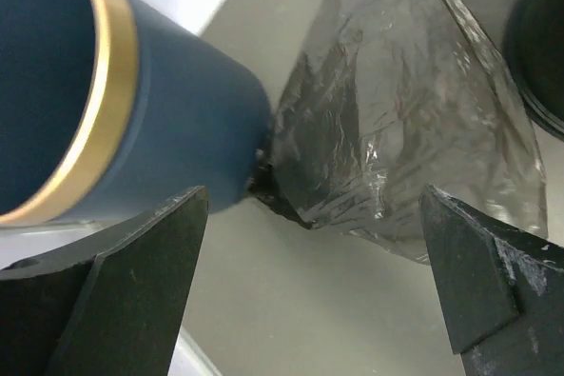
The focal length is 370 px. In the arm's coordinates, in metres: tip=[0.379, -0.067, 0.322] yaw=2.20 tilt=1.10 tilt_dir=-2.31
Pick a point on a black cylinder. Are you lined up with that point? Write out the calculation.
Black cylinder: pixel (556, 37)
Where the gripper would land, going straight down: (388, 207)
Gap right in the image ≈ 0.132 m
Gap up in the image ≈ 0.127 m
Image right, in the arm's axes = (cos(yaw), sin(yaw)) = (cos(2.20), sin(2.20)) = (-0.589, 0.808)
Image up, in the arm's axes = (-sin(yaw), cos(yaw)) = (-0.808, -0.589)
Move = gap right × image right + gap up × image up = 0.132 × (-0.589, 0.808) + 0.127 × (-0.808, -0.589) = (-0.180, 0.032) m
Target = tip + move = (0.379, -0.067) + (-0.180, 0.032) = (0.199, -0.035) m
Distance to move = √((-0.180)² + 0.032²) = 0.183 m
Lined up (within 0.02 m)? 0.183 ≥ 0.02, so no
